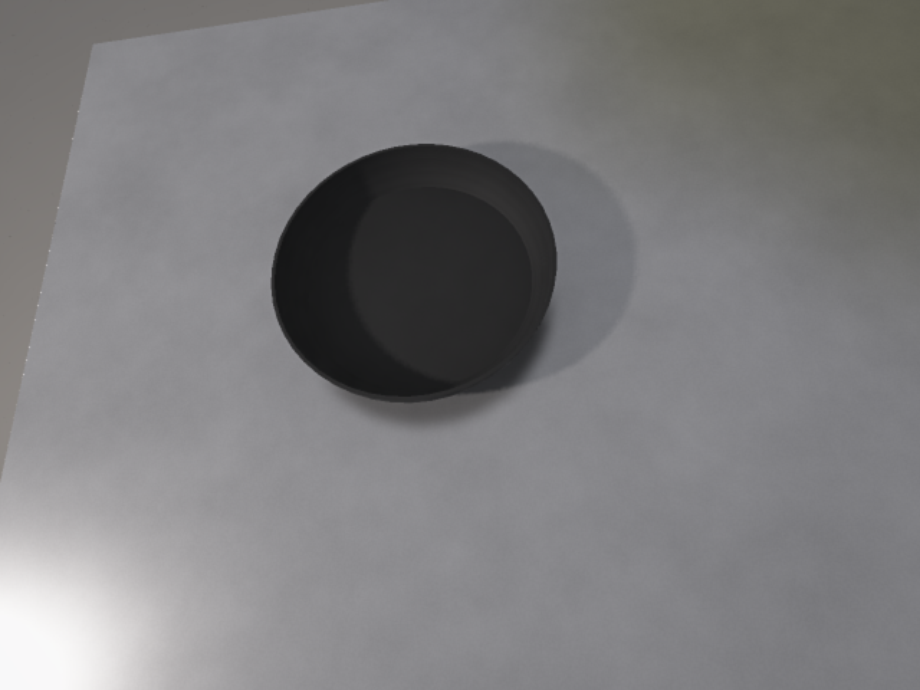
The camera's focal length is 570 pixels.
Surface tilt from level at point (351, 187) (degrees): 66 degrees
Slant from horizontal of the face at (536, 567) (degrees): 0 degrees
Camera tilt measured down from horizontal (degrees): 68 degrees
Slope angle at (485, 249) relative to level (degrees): 0 degrees
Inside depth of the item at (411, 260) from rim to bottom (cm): 2.0 centimeters
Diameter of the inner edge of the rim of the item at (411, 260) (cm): 12.7 centimeters
